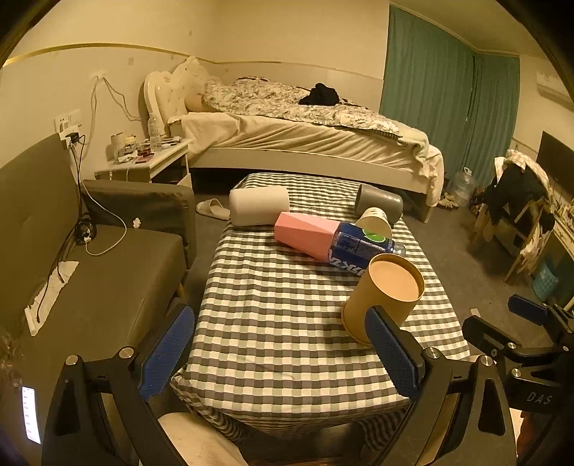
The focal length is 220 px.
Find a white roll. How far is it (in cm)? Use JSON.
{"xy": [252, 206], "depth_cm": 36.5}
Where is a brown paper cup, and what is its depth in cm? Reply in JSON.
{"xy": [387, 287], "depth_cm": 20.9}
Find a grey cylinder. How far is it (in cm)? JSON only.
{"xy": [369, 196], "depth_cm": 42.2}
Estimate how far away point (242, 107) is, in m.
1.27
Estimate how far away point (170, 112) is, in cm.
117.2
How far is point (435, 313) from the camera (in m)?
0.27
